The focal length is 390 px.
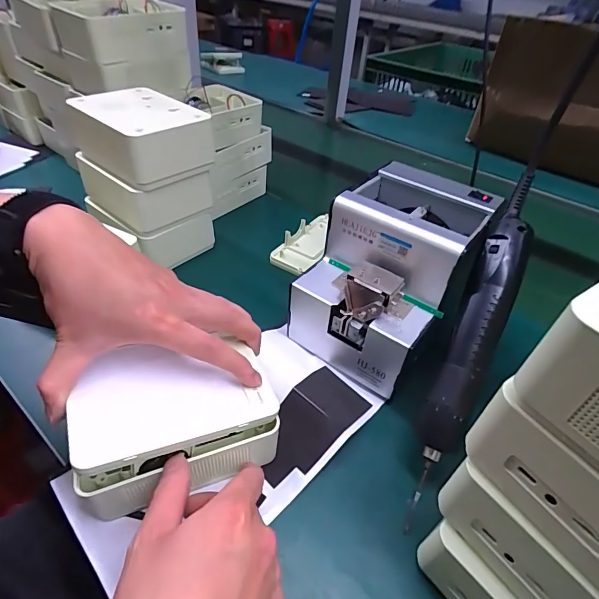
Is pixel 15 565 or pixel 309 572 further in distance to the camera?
pixel 15 565

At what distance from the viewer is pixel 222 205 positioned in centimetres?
58.0

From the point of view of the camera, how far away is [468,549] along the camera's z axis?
0.235 metres

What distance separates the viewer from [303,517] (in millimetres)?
295

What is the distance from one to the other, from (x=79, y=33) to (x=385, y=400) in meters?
0.549

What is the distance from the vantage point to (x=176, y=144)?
406mm

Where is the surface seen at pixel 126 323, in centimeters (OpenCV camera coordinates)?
(-11.1, 1.6, 25.3)

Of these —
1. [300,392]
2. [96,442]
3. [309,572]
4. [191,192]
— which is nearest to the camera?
[96,442]

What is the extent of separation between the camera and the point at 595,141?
0.753 meters

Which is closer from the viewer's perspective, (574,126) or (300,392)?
(300,392)

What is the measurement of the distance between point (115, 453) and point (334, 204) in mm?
258

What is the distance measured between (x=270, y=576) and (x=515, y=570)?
5.17 inches

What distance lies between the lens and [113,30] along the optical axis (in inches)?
18.78

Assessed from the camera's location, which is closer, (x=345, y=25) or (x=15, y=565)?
(x=15, y=565)

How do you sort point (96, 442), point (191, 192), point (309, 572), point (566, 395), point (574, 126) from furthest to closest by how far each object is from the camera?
point (574, 126), point (191, 192), point (309, 572), point (96, 442), point (566, 395)

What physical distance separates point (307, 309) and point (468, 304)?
0.142m

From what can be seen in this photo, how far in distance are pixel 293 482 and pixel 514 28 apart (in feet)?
2.947

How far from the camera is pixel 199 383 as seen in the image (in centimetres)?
29.4

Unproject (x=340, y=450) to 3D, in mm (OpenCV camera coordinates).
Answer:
(34, 125, 325)

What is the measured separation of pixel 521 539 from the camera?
203mm

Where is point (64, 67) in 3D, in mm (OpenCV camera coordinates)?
(-326, -322, 544)

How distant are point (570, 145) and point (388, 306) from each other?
0.698 meters

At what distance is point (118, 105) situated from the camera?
431 millimetres
